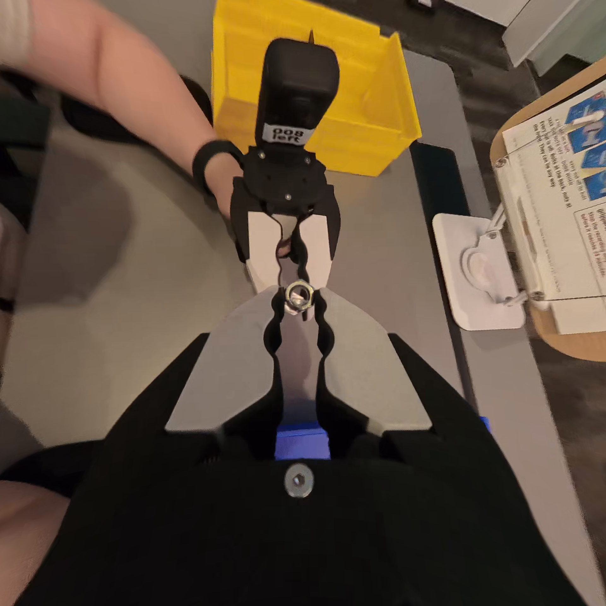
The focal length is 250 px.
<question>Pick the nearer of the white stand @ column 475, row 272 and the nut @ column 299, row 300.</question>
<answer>The nut sits closer.</answer>
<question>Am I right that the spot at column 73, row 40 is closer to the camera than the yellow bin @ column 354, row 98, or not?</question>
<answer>yes</answer>
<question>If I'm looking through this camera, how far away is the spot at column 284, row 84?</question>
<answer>Roughly 14.4 centimetres.</answer>
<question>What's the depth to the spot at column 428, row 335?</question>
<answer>Looks like 41.4 centimetres.</answer>
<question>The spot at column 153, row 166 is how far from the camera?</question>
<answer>35.7 centimetres.</answer>
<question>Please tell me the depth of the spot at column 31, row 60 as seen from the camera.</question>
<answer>25.8 centimetres from the camera.</answer>
